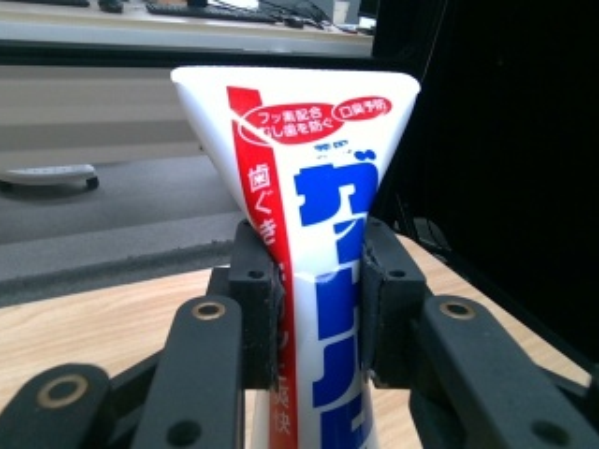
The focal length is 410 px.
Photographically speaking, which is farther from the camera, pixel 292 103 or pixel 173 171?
pixel 173 171

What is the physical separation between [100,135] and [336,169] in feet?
4.153

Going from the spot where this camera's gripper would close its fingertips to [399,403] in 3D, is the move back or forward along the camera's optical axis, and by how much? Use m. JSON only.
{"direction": "forward", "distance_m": 0.194}

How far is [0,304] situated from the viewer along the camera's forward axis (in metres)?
1.063

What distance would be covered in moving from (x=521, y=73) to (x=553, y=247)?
403 mm

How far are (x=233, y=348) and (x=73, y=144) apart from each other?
1.296 m

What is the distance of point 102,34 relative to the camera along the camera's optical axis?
3.381 ft

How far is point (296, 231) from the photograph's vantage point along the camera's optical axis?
0.086 meters

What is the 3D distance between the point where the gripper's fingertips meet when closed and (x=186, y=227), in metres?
1.486

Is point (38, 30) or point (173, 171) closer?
point (38, 30)

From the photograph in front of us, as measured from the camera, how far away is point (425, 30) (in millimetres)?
1097

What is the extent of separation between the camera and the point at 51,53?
79.6 cm

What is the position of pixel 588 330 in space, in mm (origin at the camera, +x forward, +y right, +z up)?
(937, 631, -232)

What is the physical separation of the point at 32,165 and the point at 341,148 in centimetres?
131.0

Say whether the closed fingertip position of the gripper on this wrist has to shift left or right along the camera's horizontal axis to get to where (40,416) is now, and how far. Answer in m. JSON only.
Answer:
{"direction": "left", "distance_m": 0.034}

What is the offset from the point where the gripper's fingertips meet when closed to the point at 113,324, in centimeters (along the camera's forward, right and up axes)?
(21.3, -15.6, -8.1)

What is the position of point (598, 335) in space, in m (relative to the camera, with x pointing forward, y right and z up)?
(0.924, 0.642, -0.241)

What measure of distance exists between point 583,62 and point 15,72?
1.292 m

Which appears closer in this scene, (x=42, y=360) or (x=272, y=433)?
(x=272, y=433)

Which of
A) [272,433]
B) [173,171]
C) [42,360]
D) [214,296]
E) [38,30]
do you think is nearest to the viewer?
[214,296]

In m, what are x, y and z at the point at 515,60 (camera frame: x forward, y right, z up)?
(0.962, 0.490, 0.374)

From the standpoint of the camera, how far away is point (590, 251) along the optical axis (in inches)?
35.41

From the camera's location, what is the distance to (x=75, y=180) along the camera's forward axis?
1.584m

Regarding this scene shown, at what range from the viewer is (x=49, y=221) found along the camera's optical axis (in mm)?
1424

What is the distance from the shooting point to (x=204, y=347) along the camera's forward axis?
60 mm

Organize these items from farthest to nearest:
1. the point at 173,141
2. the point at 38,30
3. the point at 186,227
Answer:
the point at 186,227 → the point at 173,141 → the point at 38,30

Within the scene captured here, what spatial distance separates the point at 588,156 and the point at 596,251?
0.652 ft
